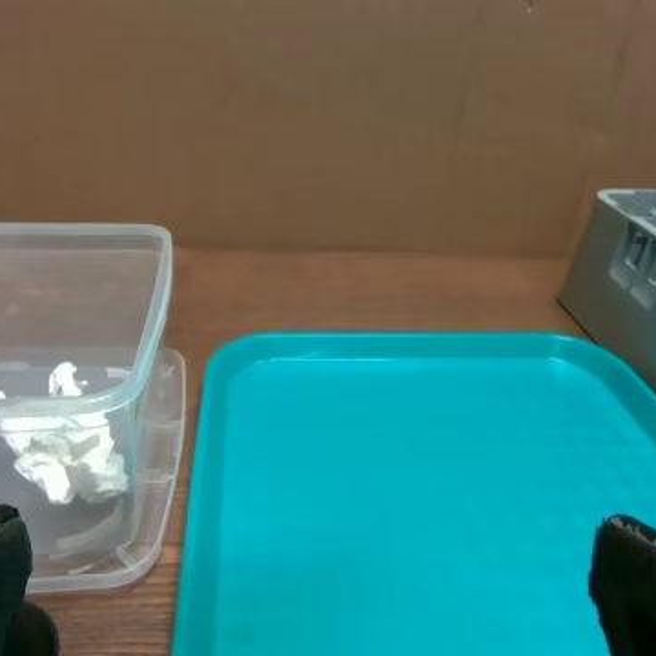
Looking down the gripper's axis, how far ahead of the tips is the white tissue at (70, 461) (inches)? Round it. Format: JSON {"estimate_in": 5}
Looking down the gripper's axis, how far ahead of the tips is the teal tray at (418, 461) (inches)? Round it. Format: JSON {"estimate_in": 8}
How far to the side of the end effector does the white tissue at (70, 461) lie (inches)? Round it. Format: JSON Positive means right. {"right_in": -4}
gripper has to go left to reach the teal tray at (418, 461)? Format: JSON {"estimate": false}
